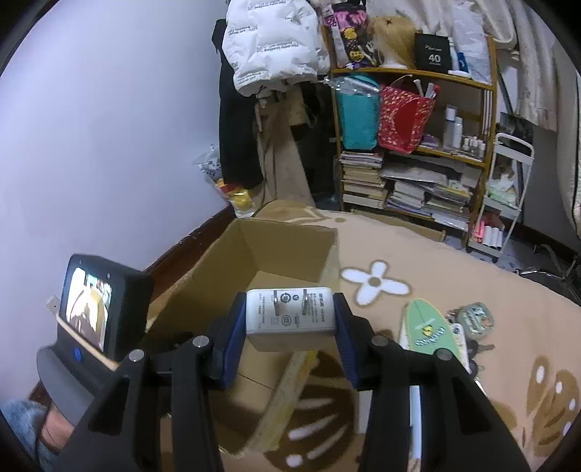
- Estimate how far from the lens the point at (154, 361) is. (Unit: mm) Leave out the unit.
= 65
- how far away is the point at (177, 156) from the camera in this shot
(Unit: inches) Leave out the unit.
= 36.6
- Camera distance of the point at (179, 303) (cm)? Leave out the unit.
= 22.7
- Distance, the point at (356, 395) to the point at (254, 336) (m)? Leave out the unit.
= 0.186
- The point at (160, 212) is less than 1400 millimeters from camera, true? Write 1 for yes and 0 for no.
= 1
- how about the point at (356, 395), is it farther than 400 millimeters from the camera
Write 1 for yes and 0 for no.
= 0
